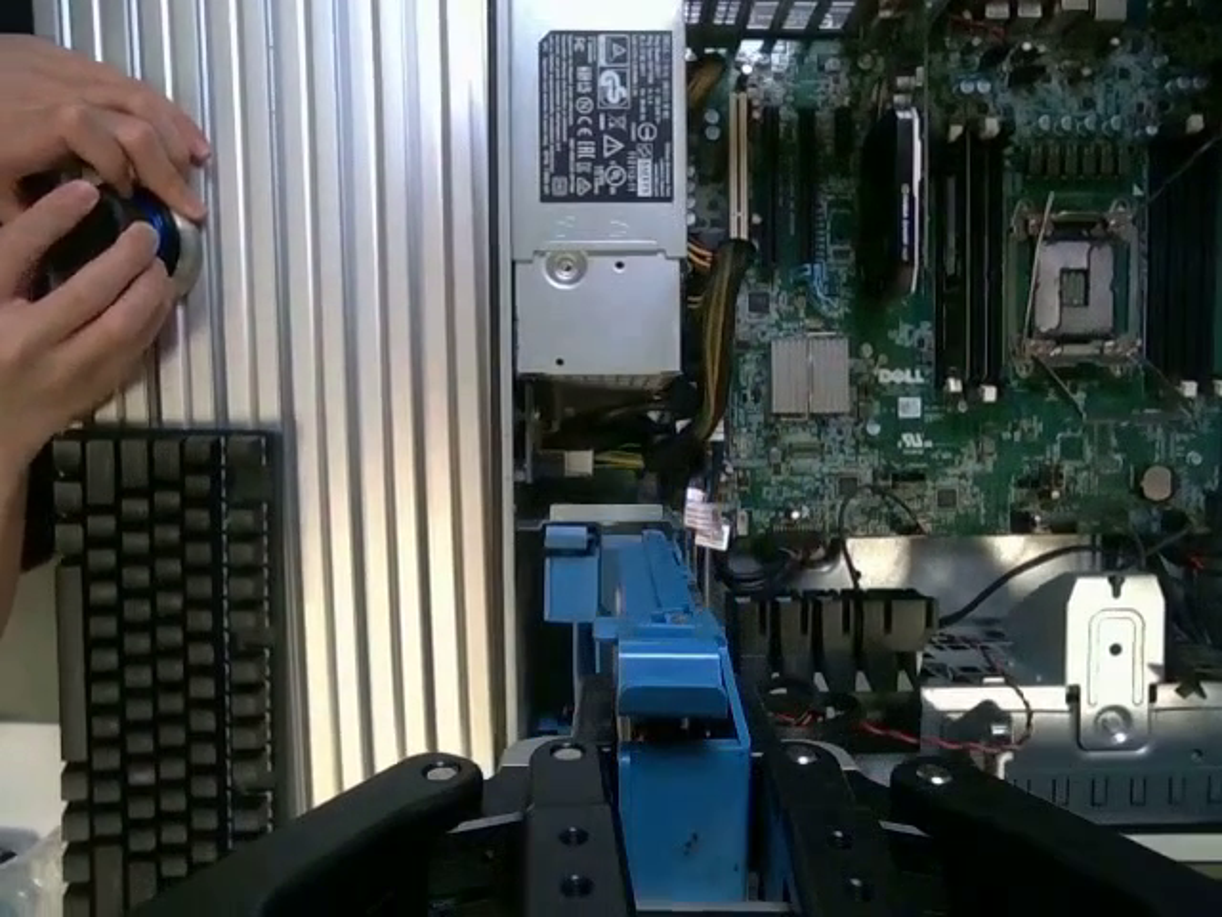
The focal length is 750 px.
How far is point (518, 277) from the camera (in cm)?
28.6
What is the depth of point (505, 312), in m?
0.283
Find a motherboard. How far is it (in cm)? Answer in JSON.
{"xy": [974, 199], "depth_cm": 42.1}
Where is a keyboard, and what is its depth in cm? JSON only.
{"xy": [167, 545], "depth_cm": 42.2}
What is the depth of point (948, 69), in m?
0.427
